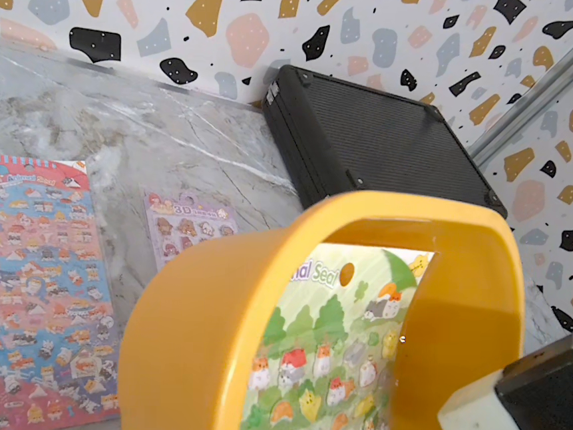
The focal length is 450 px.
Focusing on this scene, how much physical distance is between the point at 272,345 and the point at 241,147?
415 millimetres

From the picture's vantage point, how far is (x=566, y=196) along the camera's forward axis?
0.773m

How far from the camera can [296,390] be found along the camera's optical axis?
13.7cm

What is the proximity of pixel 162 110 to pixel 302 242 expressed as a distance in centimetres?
43.5

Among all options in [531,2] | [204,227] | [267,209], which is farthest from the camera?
[531,2]

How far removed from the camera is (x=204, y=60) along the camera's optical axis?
56.0cm

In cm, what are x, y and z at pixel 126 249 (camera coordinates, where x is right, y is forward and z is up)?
(-13.2, 35.3, -2.7)

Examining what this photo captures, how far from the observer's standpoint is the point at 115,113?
446 millimetres

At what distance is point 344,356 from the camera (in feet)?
0.511

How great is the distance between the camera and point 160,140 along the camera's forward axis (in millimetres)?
456

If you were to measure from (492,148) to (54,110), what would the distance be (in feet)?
2.354

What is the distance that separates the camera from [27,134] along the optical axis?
37.0 cm

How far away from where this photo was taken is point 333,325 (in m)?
0.147

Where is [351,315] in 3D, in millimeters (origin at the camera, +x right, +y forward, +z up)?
(21, 154, -33)

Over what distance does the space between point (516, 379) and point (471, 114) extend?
747 millimetres

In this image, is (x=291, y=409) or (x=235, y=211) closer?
(x=291, y=409)

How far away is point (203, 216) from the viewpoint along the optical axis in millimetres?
423

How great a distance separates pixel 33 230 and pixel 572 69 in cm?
79.9

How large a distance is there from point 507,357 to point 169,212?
299mm

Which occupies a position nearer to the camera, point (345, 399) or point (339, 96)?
point (345, 399)

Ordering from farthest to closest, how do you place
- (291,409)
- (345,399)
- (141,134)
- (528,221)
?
(528,221) > (141,134) > (345,399) > (291,409)

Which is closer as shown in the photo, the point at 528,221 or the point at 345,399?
the point at 345,399

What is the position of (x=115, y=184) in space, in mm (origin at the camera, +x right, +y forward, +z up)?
(-154, 389, 25)
